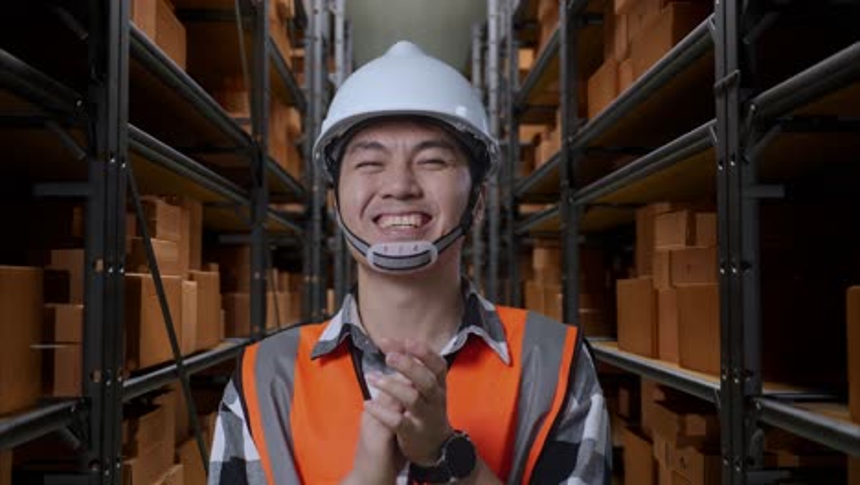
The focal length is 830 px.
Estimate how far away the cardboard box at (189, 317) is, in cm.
324.4
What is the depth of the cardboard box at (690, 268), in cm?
276.0
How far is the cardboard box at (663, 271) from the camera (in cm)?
302.0
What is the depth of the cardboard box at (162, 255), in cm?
284.4
